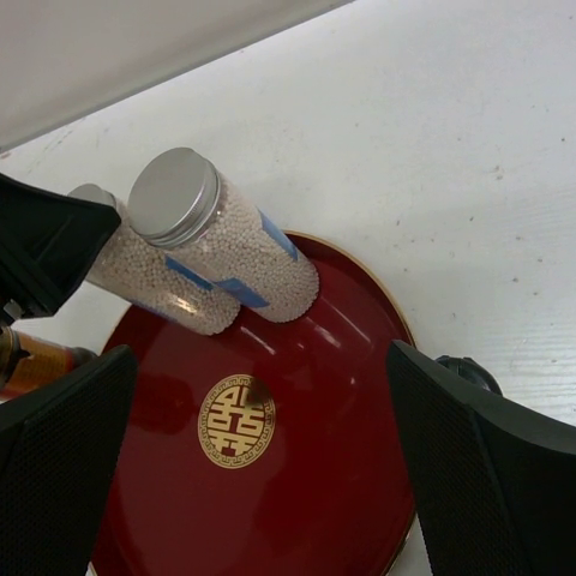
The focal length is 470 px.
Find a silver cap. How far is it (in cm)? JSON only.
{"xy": [173, 197], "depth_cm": 25.7}
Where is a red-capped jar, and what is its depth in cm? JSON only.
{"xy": [5, 366], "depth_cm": 36.5}
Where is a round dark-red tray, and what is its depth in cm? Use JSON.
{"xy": [317, 504], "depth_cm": 30.9}
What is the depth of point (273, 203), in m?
0.43
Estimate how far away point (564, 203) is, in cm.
30.4
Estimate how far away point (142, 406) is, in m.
0.41
